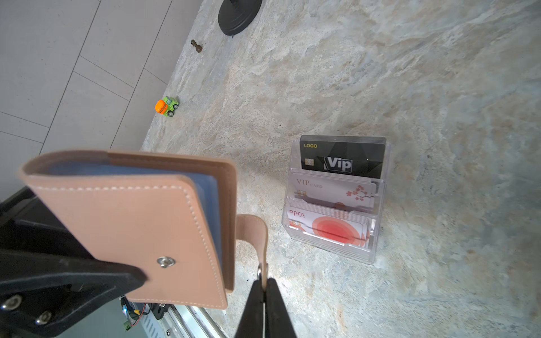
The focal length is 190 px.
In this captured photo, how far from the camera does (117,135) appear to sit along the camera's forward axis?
22.58 inches

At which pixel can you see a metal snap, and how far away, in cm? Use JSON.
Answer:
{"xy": [165, 261], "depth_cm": 10.8}

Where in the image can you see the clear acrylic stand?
(334, 205)

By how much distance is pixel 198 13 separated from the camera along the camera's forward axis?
0.54 meters

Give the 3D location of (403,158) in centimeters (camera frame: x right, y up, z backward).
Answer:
(17.3, 2.4, -23.1)

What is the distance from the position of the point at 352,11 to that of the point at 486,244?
1.104ft

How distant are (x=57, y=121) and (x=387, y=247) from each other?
2.425ft

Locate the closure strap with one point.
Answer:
(254, 234)

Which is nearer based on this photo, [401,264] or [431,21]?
[401,264]

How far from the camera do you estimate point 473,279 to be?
184mm

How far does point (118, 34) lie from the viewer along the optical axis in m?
0.49

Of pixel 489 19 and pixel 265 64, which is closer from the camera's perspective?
pixel 489 19

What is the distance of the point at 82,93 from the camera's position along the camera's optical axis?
1.605 feet

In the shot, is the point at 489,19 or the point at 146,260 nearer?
the point at 146,260

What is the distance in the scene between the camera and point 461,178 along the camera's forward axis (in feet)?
0.66

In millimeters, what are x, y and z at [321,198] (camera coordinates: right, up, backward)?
(71, -22, -230)

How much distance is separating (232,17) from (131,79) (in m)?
0.34

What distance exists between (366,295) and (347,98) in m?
0.24

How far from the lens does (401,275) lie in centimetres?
21.1

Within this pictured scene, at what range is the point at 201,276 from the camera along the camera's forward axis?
0.378 feet
